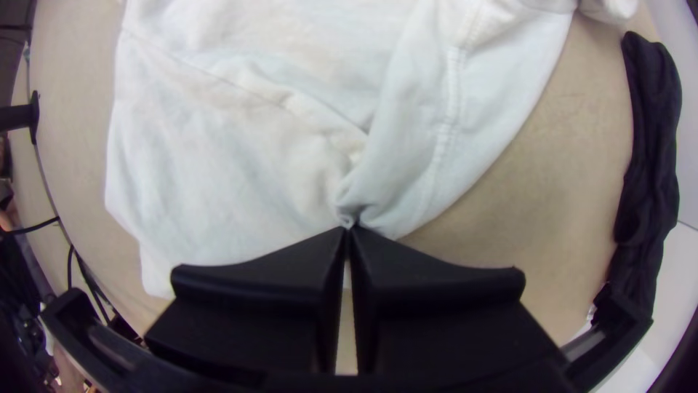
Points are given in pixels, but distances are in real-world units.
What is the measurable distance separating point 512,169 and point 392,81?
77mm

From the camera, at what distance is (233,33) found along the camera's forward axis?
9.1 cm

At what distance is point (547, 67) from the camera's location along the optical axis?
0.091 metres

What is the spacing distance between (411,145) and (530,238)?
0.332 feet

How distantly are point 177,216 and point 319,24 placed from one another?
11.5 cm

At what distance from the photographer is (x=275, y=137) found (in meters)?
0.101

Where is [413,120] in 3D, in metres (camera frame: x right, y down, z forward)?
(0.026, -0.019, 0.098)

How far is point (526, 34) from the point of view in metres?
0.090

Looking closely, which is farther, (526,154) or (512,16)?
(526,154)

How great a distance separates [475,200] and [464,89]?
0.054 metres

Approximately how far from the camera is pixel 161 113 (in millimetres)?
97

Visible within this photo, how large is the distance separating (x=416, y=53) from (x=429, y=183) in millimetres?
55

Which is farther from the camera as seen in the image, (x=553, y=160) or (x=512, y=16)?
(x=553, y=160)

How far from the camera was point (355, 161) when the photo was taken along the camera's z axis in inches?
4.01

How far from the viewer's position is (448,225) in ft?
0.376

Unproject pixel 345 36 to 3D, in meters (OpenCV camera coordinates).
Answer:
(-0.002, -0.053, 0.093)

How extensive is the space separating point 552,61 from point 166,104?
199 mm

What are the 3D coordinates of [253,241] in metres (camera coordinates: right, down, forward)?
(-0.046, 0.035, 0.109)

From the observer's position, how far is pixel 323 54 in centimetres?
9.5

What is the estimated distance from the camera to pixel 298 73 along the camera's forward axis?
0.317 ft

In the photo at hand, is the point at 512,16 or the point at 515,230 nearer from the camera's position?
the point at 512,16
